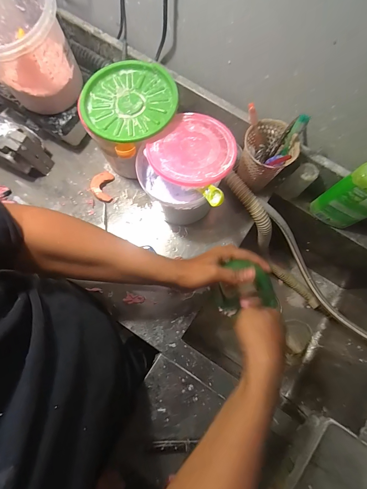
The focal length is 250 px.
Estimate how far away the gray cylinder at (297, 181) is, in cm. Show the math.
Opposite edges: (281, 196), (315, 165)
Real span: about 10.3 cm
Apparent span = sqrt((315 - 281)^2 + (196 - 165)^2) = 46 px
Depth = focal length * real span / apparent span = 250 * 10.3 / 46 = 56.0 cm
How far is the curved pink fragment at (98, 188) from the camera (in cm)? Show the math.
Opposite edges: (105, 171), (105, 203)
Real span: about 7.6 cm
Apparent span = 203 - 171 = 32 px
Depth = focal length * real span / apparent span = 250 * 7.6 / 32 = 59.4 cm
